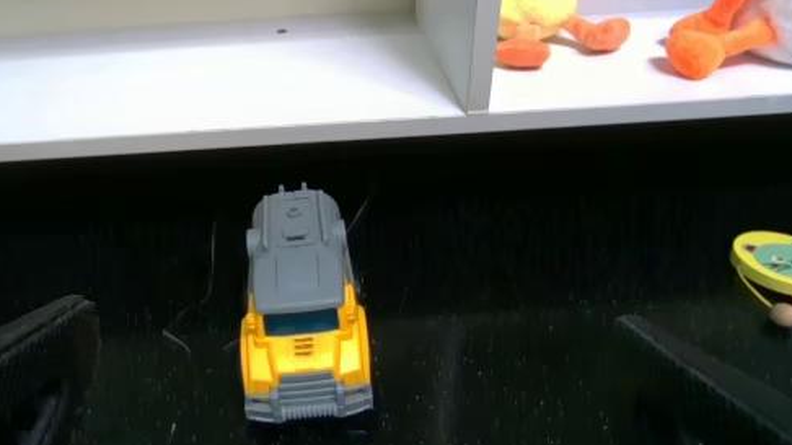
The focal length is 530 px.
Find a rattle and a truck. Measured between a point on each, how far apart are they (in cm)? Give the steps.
Rattle: at (791, 271), depth: about 28.9 cm
Truck: at (300, 315), depth: about 22.5 cm
Gap across the image: about 26.8 cm
Depth gap = 28.9 - 22.5 = 6.4 cm
Total distance = sqrt(gap across the image^2 + depth gap^2) = sqrt(26.8^2 + 6.4^2) = 27.6 cm
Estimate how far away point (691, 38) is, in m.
0.306
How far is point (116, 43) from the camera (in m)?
0.428
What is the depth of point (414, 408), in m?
0.247
